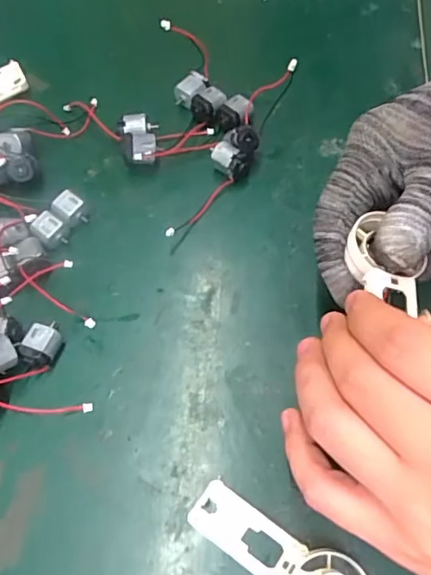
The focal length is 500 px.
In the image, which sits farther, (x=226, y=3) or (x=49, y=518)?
(x=226, y=3)

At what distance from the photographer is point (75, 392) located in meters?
0.289

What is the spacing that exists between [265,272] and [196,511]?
14.8 centimetres

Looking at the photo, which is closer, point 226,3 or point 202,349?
point 202,349

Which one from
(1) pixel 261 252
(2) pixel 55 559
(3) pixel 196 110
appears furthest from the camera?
(3) pixel 196 110

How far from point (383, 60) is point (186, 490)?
1.148 ft

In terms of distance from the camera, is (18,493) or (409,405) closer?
(409,405)

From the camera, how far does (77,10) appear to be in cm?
45.0

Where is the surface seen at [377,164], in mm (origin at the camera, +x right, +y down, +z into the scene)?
(81, -61, 254)

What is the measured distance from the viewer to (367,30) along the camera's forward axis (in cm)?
41.9

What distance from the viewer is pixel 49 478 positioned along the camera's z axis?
26.4 centimetres

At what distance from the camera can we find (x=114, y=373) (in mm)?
292

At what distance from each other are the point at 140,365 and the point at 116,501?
7.6 cm

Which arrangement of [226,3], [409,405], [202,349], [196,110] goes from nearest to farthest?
[409,405] < [202,349] < [196,110] < [226,3]

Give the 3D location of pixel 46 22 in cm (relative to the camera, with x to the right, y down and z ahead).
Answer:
(-14.3, -22.3, 44.2)

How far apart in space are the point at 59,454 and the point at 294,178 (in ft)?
0.766

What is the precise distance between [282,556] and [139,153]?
259 mm

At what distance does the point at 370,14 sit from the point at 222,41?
124mm

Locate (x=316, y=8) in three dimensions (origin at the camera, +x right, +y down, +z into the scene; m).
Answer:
(0.084, -0.232, 0.434)

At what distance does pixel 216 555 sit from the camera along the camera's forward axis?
245 mm

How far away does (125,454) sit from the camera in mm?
270

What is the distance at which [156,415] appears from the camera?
0.279 meters

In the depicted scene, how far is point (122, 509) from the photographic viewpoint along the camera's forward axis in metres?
0.256
